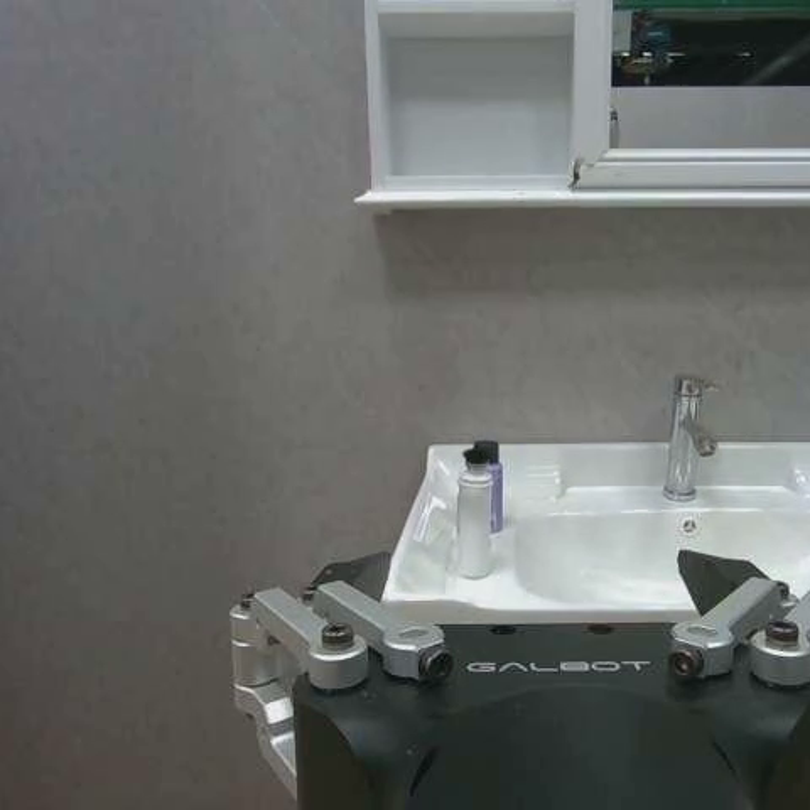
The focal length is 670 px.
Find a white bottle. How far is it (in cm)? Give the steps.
Position in the image: (475, 481)
Endpoints: (474, 449), (474, 577)
Size in pixels = 577 − 449 = 128 px
Physical size ≈ 15.0 cm
Depth = focal length × physical size ÷ size in pixels = 670 × 15.0 ÷ 128 = 78.5 cm
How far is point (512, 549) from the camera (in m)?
0.86
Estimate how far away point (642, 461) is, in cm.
107.5
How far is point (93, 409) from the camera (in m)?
1.08
